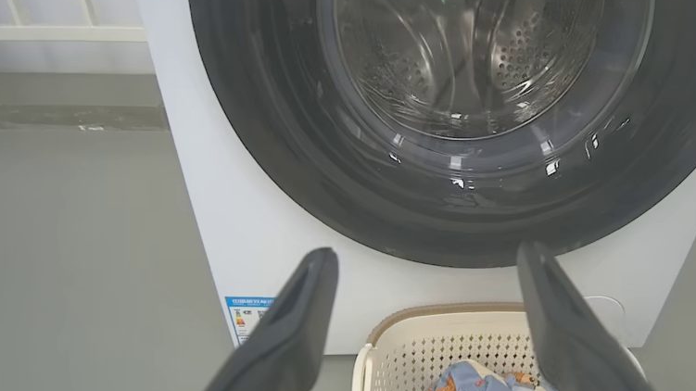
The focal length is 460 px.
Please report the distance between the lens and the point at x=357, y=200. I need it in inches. In this image, the depth of the point at x=357, y=200 is roughly 18.1 inches.
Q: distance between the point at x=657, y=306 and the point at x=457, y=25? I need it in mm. A straight line from the point at x=657, y=306 to the point at x=457, y=25 would be 456 millimeters long.
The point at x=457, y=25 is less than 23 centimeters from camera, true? Nope
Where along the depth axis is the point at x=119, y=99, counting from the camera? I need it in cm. The z-distance from the camera to the point at x=119, y=99 is 132.2 centimeters.
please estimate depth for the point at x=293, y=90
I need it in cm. Looking through the camera, the point at x=293, y=90 is about 41.7 centimeters away.
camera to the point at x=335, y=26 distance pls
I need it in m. Looking through the camera, the point at x=335, y=26 is about 0.417 meters away.
